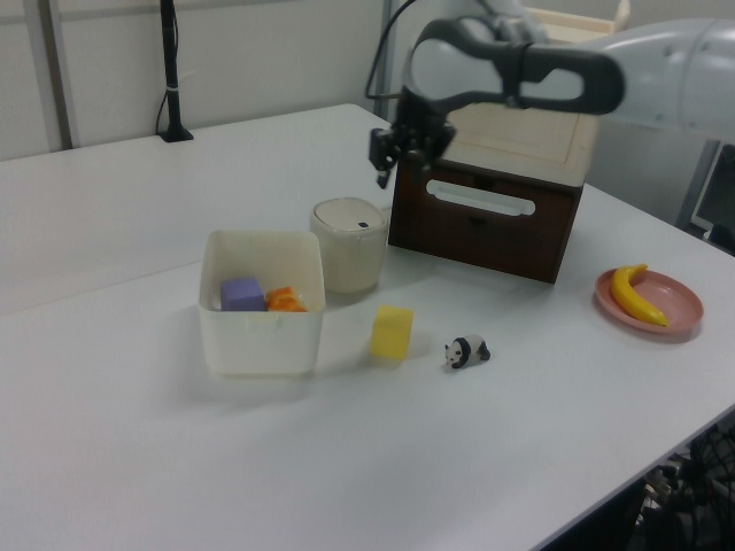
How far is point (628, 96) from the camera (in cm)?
66.5
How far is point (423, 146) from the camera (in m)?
1.032
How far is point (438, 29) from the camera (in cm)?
76.8
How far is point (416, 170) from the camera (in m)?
1.089
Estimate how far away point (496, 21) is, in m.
0.794
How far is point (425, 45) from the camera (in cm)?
77.3
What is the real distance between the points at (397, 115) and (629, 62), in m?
0.387
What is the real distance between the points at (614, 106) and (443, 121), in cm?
33.0
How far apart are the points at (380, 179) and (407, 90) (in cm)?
15.0
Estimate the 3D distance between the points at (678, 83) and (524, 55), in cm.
14.9
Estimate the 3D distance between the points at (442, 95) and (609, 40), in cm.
18.7
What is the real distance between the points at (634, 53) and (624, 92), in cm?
3.6
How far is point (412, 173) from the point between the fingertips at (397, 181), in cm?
3.1
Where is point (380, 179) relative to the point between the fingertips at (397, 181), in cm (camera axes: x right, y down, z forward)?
-2.7, 0.1, -3.5
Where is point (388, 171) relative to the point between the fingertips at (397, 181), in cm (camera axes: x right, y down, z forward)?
-1.6, -0.9, -4.7
